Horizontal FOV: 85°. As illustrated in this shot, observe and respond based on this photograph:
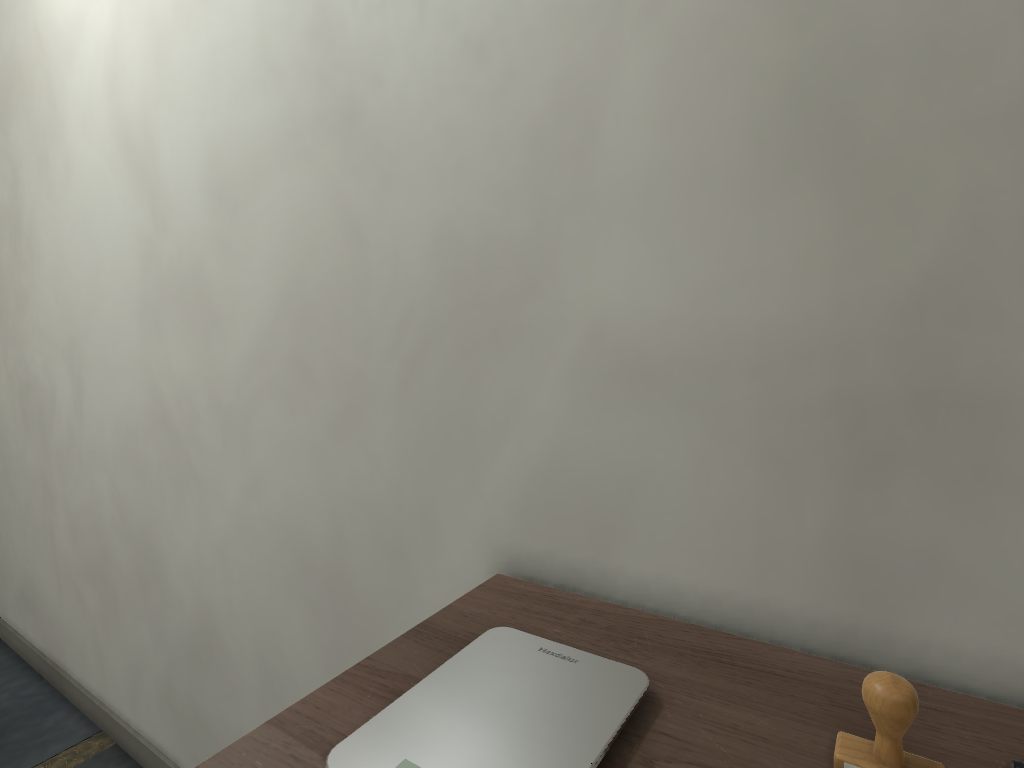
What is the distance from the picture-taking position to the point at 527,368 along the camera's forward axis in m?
0.698

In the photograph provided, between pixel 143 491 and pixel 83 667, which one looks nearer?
pixel 143 491

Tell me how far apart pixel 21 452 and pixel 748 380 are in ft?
7.612

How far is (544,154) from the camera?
0.654 meters

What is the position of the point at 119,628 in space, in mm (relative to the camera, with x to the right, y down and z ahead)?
(-1084, 675, 1552)

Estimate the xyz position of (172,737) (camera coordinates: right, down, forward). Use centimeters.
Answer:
(-86.0, 89.5, 142.4)

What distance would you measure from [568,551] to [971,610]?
0.385m

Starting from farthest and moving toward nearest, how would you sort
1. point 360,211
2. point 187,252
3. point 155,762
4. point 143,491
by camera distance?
point 155,762
point 143,491
point 187,252
point 360,211

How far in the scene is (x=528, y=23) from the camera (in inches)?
25.53

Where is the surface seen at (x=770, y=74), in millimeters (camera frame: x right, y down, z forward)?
(236, -283, 514)

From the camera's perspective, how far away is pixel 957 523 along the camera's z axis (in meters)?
0.469

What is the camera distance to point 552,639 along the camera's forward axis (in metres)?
0.573

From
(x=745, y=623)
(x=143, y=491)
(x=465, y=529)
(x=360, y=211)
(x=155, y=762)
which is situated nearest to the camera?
(x=745, y=623)

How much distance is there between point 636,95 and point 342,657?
0.968 metres

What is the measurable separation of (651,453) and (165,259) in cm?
111.1

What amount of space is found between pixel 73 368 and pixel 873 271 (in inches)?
73.09

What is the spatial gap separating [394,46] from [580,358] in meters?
0.506

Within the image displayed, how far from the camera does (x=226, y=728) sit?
125.2 cm

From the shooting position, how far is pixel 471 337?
0.743 m

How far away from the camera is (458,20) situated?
0.703 meters

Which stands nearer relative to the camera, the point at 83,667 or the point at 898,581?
the point at 898,581

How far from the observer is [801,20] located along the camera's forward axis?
1.627ft
